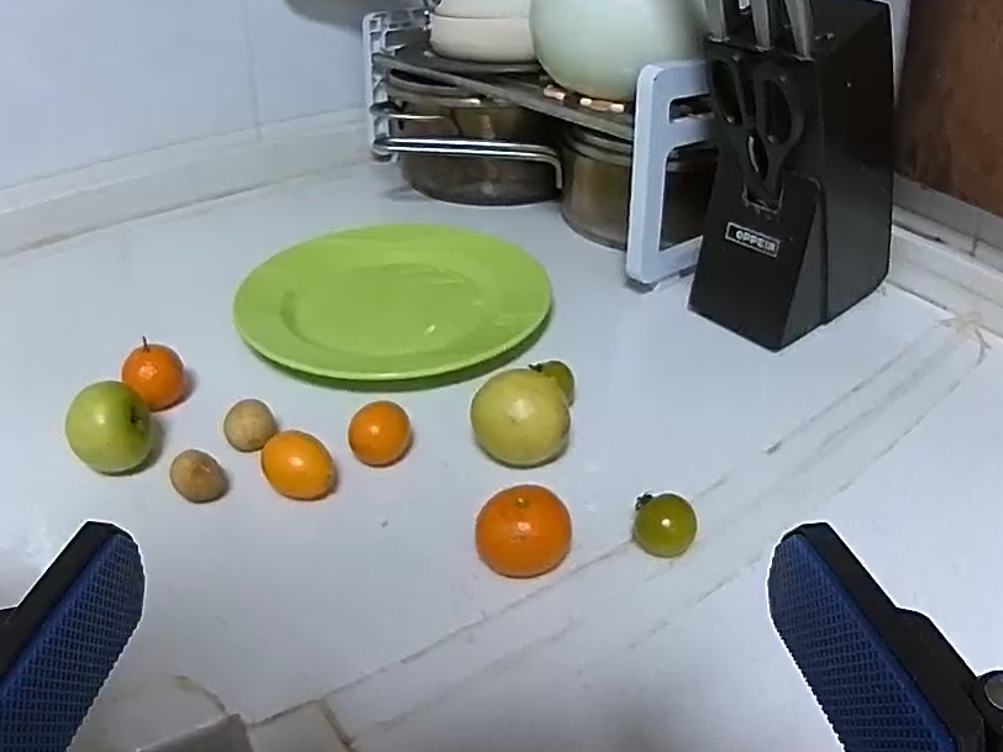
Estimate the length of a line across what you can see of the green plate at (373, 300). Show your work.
Real span ≈ 21.9 cm
Edges: (234, 303), (550, 303)
Apparent span = 550 - 234 = 316 px
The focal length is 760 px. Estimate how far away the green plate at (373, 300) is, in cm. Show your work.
Distance = focal length * real span / apparent span = 760 * 21.9 / 316 = 52.7 cm
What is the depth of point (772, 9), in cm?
39.0
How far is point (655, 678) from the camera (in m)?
0.270
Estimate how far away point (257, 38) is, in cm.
73.1
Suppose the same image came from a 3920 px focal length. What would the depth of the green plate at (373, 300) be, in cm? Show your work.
Distance = focal length * real span / apparent span = 3920 * 21.9 / 316 = 271.7 cm
